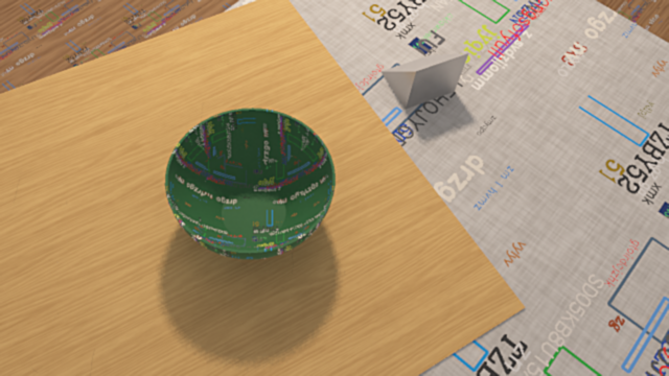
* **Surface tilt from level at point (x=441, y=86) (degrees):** 90
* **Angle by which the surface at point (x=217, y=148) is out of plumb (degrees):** 31
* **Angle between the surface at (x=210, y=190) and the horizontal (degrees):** 45
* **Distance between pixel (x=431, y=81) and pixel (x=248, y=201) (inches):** 8
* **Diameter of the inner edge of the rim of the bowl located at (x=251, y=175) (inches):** 5
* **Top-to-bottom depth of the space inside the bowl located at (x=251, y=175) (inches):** 2
